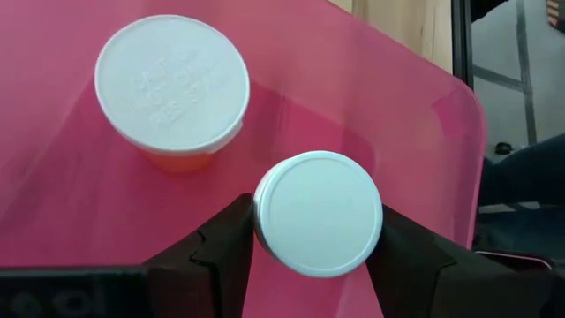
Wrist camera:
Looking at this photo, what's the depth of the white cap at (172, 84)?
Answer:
8.7 cm
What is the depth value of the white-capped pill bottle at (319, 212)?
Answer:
7.9 cm
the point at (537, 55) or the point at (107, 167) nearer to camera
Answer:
the point at (107, 167)
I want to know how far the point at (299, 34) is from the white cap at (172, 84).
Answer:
12.6 cm
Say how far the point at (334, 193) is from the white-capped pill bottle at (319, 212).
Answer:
0.7 cm
